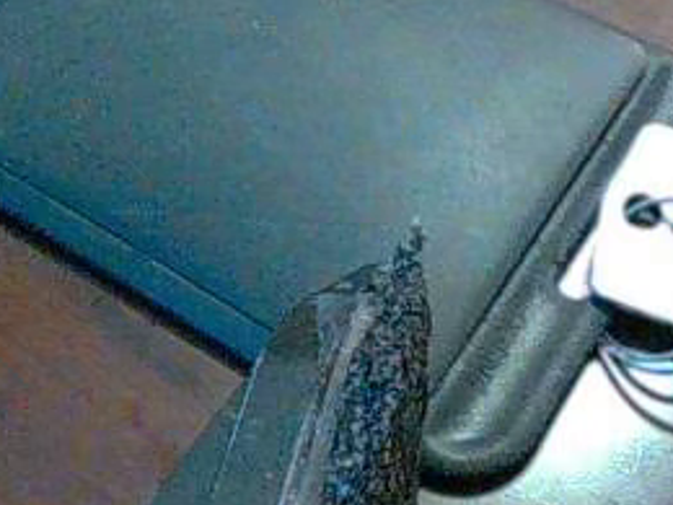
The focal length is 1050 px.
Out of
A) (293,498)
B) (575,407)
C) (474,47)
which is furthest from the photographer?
(474,47)

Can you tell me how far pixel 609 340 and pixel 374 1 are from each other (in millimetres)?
57

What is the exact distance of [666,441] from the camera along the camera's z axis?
0.358 feet

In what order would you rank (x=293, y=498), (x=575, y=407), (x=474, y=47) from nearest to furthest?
(x=293, y=498)
(x=575, y=407)
(x=474, y=47)

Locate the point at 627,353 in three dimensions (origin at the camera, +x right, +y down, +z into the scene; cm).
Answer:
(3.2, 1.1, 11.3)

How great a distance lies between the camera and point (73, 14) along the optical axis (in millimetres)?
143

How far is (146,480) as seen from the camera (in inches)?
4.39

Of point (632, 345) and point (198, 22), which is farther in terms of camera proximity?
point (198, 22)

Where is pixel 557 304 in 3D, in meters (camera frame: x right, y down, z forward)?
(0.024, 0.006, 0.114)

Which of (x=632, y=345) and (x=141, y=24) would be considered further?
(x=141, y=24)

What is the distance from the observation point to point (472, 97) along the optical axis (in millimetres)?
130

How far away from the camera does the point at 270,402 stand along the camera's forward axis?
84 mm

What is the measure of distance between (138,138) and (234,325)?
0.028m

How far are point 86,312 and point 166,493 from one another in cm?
4.6

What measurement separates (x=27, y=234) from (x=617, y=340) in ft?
0.225

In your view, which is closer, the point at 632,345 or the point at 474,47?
the point at 632,345

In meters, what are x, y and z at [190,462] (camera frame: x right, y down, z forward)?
(-0.010, 0.015, 0.081)

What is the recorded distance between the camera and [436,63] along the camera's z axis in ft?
0.437

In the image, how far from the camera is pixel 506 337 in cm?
11.2

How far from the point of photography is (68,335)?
121 millimetres

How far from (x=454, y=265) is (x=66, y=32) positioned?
0.061m

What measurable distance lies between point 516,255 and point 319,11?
0.045 meters

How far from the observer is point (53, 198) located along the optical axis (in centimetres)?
12.7
